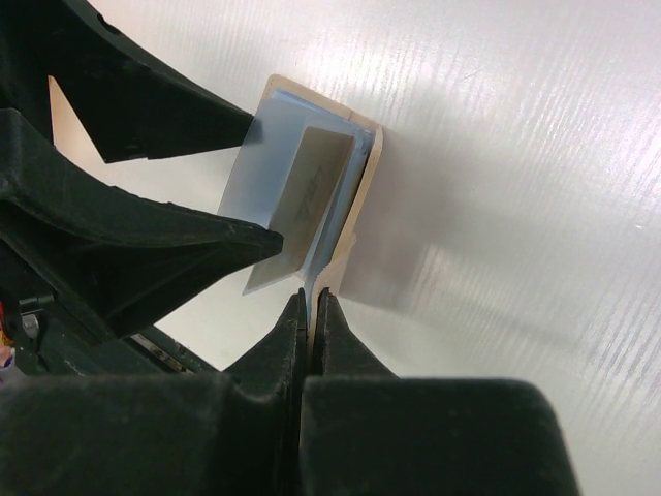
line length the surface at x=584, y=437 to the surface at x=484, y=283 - 86 mm.
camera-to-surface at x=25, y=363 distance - 442 mm.
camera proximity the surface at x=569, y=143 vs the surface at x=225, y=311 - The surface at x=569, y=143.
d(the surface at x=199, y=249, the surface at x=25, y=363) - 426 mm.
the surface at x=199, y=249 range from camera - 155 mm.
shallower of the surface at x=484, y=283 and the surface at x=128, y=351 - The surface at x=484, y=283.
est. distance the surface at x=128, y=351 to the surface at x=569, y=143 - 363 mm.
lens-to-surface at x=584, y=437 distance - 192 mm.
